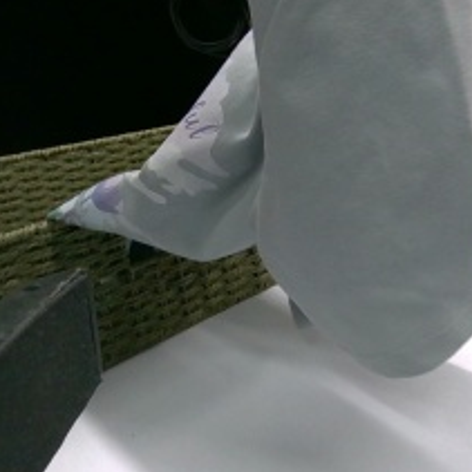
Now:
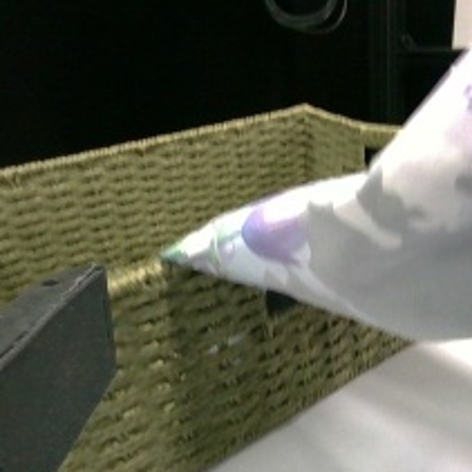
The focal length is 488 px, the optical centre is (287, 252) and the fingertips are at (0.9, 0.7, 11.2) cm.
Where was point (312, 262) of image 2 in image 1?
[124, 212]
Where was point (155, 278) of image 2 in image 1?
[42, 231]
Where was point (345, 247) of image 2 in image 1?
[137, 202]
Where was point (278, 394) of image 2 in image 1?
[143, 324]
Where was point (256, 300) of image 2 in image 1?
[120, 251]
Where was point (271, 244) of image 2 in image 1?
[105, 202]
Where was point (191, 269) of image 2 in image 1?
[67, 224]
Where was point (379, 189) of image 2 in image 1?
[146, 167]
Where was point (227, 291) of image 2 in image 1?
[97, 243]
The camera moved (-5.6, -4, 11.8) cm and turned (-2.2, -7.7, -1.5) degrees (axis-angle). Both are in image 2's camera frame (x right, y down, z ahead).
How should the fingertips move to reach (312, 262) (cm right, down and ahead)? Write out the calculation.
Match in image 1: (124, 212)
Lens distortion: small
Without the rotation = (124, 212) rotated by (2.2, 7.7, 1.5) degrees = (195, 191)
Parallax in x = 195 - 312 = -117 px
Pixels from centre = 195 - 287 = -92 px
Depth = (focal length * move right - pixels from centre * move ahead) / parallax = (488 * (-5.6) - (-92) * 11.8) / (-117) = (-2732.8 - (-1085.6)) / (-117) = -1647.2 / (-117) = 14.1 cm
Right of the camera = (x - centre x) * depth / focal length = (312 - 287) * 14.1 / 488 = 0.7 cm
Down from the camera = (y - centre y) * depth / focal length = (262 - 252) * 14.1 / 488 = 0.3 cm
Offset = (right, down, depth) - fingertips = (0.7, 0.3, 14.1) - (0.9, 0.7, 11.2) = (-0.2, -0.4, 2.9) cm
Between the fingers? no
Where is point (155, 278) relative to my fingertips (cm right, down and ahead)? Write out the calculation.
Match in image 1: (42, 231)
Lens distortion: small
Without the rotation = (42, 231) rotated by (2.2, 7.7, 1.5) degrees = (120, 209)
Parallax in y = 209 - 278 = -69 px
Pixels from centre = 209 - 252 = -43 px
Depth = (focal length * move down - pixels from centre * move ahead) / parallax = (488 * (-4) - (-43) * 11.8) / (-69) = (-1952 - (-507.4)) / (-69) = -1444.6 / (-69) = 20.9 cm
Right of the camera = (x - centre x) * depth / focal length = (155 - 287) * 20.9 / 488 = -5.7 cm
Down from the camera = (y - centre y) * depth / focal length = (278 - 252) * 20.9 / 488 = 1.1 cm
Offset = (right, down, depth) - fingertips = (-5.7, 1.1, 20.9) - (0.9, 0.7, 11.2) = (-6.6, 0.4, 9.7) cm
Between the fingers? no
